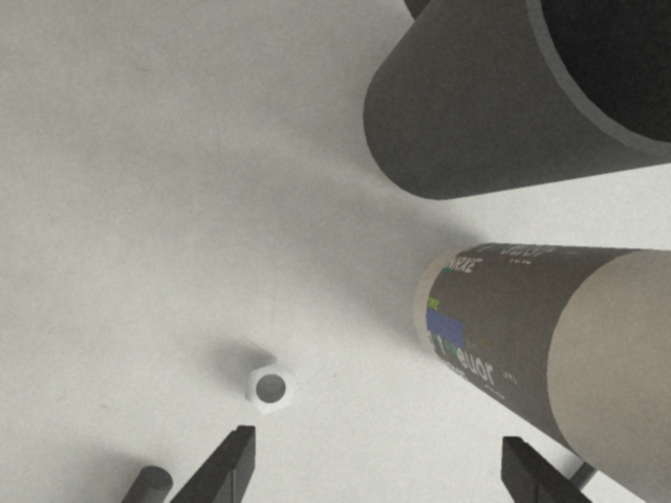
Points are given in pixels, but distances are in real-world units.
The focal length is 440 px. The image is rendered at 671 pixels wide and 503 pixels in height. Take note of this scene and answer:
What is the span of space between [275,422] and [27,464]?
3.85 inches

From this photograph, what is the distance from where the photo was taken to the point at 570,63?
0.16m

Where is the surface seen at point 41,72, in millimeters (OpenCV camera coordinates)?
(-113, -69, 168)

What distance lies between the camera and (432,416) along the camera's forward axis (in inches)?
8.09

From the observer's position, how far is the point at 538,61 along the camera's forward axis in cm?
8.4

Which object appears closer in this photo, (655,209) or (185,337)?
(185,337)

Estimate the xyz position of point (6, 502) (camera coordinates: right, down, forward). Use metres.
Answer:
(-0.130, 0.099, 0.172)

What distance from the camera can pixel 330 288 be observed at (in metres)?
0.19

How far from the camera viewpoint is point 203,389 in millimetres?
185

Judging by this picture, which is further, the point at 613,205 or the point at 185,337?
the point at 613,205

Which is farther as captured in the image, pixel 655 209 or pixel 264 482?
pixel 655 209

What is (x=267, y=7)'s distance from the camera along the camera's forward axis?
0.18 m

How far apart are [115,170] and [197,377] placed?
91mm

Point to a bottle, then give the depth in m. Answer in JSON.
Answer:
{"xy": [563, 346], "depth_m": 0.106}

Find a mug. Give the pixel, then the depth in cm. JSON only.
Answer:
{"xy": [517, 95], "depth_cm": 9.4}

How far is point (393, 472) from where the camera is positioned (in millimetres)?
203

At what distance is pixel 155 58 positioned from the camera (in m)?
0.18

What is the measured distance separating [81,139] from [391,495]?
0.671 ft

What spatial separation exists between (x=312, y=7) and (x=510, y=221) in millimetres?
132
